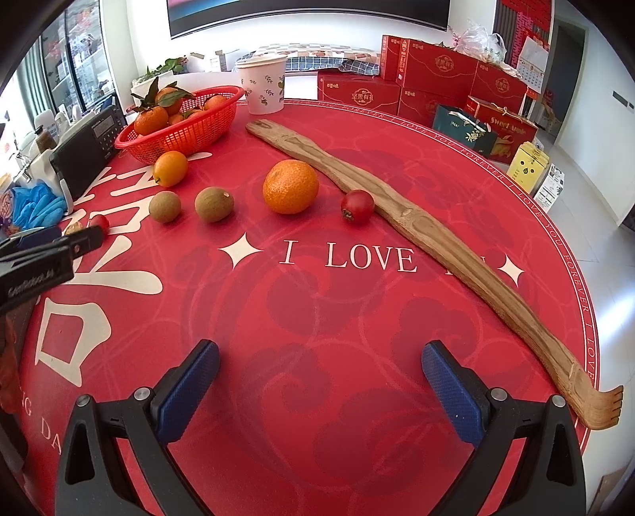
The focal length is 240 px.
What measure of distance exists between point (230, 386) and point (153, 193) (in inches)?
7.70

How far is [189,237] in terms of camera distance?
154 mm

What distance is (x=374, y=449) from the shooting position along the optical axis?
0.281 feet

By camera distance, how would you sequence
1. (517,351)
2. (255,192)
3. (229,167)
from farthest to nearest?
(229,167) → (255,192) → (517,351)

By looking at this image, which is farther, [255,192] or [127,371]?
[255,192]

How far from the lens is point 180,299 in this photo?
0.127 meters

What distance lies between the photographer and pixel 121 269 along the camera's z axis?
0.457 ft

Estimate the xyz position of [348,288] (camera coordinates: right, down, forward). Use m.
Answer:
(0.015, 0.009, 0.132)

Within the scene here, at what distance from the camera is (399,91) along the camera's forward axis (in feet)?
3.087

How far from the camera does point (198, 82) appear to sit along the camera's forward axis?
10.18 inches

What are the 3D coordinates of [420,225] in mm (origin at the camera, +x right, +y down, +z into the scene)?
(65, -30, 147)

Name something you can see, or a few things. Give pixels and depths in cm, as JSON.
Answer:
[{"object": "tangerine", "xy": [291, 191], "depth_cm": 14.1}, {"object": "paper cup", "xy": [264, 85], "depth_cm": 24.2}, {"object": "long wooden back scratcher", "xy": [417, 230], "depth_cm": 14.5}]

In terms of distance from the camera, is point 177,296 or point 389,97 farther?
point 389,97

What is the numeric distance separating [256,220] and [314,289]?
0.222 feet

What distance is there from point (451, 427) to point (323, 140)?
26.0 cm

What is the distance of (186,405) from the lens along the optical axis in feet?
0.235

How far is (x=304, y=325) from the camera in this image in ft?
0.393

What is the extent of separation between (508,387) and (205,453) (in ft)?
0.527
